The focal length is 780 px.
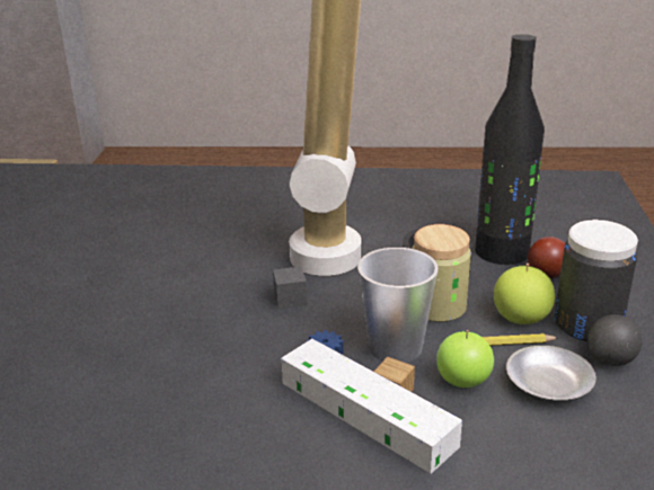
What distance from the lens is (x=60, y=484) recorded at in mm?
721

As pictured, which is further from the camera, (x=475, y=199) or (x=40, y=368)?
(x=475, y=199)

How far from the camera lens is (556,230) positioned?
1.142m

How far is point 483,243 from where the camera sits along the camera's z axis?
106.0 cm

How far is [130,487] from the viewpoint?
0.716 meters

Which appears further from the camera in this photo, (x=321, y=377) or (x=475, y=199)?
(x=475, y=199)

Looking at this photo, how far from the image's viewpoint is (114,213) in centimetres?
122.1

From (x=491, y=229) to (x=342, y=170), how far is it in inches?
8.89

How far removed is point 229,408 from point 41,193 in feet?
2.168

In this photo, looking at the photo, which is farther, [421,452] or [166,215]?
[166,215]

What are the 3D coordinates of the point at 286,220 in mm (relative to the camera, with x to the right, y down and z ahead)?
(-61, -38, 1189)

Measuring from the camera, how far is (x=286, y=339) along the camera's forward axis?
91.4cm

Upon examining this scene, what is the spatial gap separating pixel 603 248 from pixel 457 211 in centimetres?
38.4

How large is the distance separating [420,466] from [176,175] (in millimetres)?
785

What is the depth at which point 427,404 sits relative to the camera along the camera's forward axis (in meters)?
0.752

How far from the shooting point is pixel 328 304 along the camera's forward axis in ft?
3.209

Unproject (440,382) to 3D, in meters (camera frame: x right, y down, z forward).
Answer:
(0.123, 0.149, 0.838)
